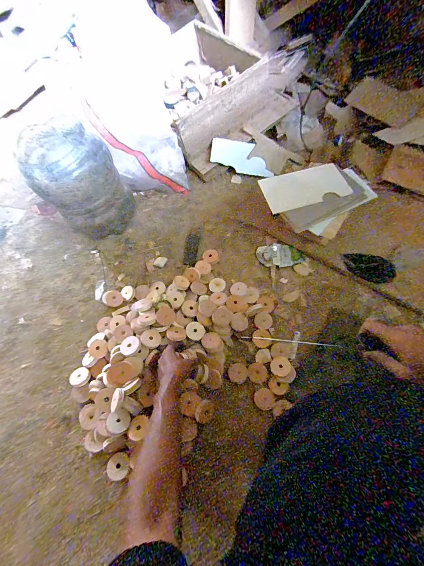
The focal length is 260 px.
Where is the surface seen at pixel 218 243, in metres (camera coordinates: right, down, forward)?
(0.022, -0.135, 0.886)

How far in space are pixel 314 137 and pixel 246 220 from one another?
446 millimetres

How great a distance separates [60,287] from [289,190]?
32.30 inches

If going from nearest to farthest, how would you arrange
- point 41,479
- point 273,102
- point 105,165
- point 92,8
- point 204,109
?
point 41,479 → point 105,165 → point 204,109 → point 273,102 → point 92,8

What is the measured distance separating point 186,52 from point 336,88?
2.139 feet

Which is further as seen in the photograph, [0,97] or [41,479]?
[0,97]

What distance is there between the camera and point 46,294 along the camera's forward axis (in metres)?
0.898

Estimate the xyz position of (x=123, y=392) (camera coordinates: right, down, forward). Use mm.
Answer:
(-202, 251, 601)

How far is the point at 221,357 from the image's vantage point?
708 mm

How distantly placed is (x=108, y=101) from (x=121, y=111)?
8.9cm

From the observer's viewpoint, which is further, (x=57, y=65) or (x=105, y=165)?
(x=57, y=65)

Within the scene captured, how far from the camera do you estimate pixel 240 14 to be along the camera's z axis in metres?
1.050

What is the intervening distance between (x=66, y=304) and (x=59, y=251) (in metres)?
0.238

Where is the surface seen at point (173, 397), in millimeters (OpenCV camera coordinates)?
(-95, 279, 640)

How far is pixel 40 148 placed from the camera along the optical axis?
0.779 m

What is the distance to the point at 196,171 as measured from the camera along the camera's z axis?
0.998m

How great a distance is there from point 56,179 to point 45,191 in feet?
0.161

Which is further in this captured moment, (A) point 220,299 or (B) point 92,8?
(B) point 92,8

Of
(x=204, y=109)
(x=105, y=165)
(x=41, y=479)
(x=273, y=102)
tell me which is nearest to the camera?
(x=41, y=479)

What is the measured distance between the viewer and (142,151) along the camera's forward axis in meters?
0.904

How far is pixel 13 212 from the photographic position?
1.027 metres

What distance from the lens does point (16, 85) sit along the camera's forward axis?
107.7 cm

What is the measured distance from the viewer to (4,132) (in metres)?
1.146
